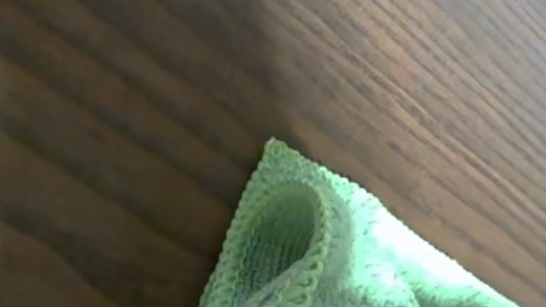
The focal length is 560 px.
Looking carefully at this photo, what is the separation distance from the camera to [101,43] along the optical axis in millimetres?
120

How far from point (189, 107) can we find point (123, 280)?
43mm

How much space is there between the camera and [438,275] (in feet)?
0.57

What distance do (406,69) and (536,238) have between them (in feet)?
0.30

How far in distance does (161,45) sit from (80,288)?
57 millimetres

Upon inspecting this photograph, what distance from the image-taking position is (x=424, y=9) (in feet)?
0.63

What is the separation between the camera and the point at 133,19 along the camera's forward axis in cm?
12.6

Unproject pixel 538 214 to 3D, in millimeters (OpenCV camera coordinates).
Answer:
(103, 24, 225)

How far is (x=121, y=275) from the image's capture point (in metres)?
0.12

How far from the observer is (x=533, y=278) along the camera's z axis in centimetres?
21.7

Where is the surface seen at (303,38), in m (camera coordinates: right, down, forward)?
(0.008, -0.031, 0.157)

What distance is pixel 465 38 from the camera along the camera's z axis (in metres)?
0.21

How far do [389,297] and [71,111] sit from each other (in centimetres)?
10.0

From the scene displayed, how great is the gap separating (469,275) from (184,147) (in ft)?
0.36

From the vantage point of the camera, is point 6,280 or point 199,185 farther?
point 199,185

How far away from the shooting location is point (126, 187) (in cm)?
12.0

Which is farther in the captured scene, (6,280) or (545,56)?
(545,56)

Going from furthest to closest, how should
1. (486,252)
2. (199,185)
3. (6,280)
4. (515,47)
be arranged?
(515,47), (486,252), (199,185), (6,280)

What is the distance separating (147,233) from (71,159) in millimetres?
23

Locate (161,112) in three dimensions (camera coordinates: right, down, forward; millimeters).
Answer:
(-26, -9, 128)

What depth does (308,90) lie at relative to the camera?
157mm

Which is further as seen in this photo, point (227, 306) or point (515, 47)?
point (515, 47)

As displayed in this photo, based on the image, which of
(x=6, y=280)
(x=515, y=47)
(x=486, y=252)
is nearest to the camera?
(x=6, y=280)
